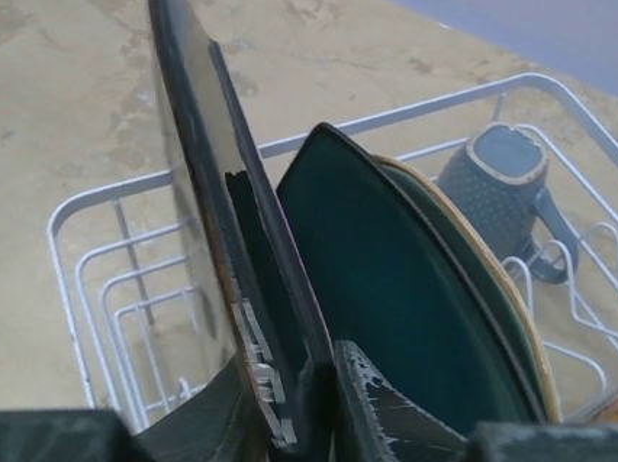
Sideways distance, fingertips to the blue mug? Measure in m. Right: 0.10 metres.
The blue mug: how far in front of the fingers, along the direction the hand points? Measure in m. ~0.17 metres.
